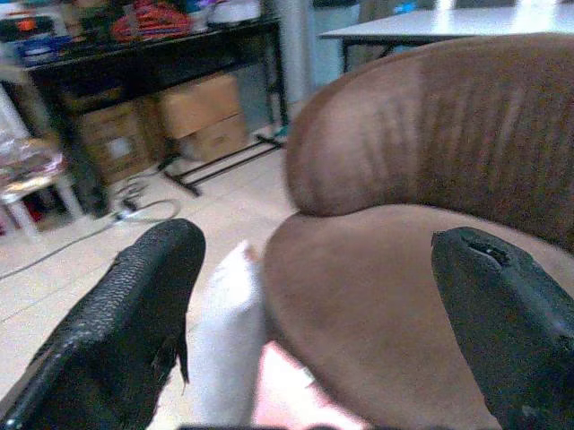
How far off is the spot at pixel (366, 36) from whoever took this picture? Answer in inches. 41.9 inches.
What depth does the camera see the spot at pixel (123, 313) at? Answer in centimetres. Roughly 6.2 centimetres.
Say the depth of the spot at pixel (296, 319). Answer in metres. Approximately 0.644 metres.
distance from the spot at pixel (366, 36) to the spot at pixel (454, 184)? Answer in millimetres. Looks like 534 millimetres.
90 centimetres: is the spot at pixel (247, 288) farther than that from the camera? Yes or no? No
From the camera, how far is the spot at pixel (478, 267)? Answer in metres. 0.078 metres or so.
